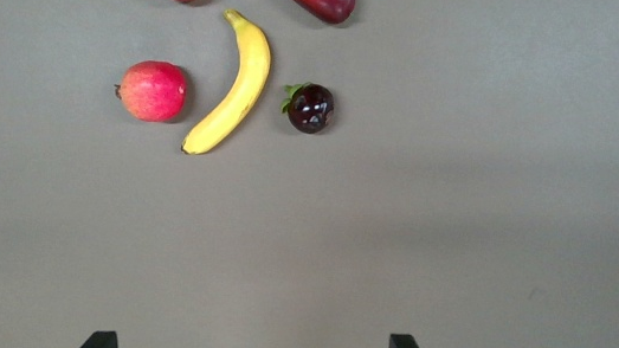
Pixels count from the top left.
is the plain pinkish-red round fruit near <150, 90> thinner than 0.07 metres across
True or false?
False.
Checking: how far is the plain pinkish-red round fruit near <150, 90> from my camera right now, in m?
0.544 metres.
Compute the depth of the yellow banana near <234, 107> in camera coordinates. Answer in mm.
573 millimetres.
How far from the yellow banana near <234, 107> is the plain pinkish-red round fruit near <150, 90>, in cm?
10.2 centimetres.
